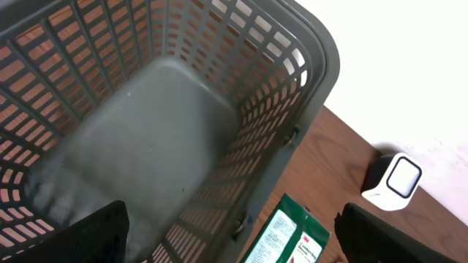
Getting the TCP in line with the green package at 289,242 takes 0.110m to the right and 0.341m down.
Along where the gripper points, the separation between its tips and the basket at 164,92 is 0.397m.
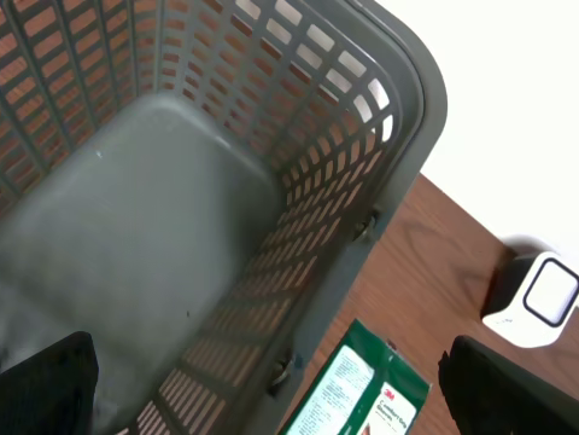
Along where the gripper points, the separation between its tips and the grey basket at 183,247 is 0.333m.
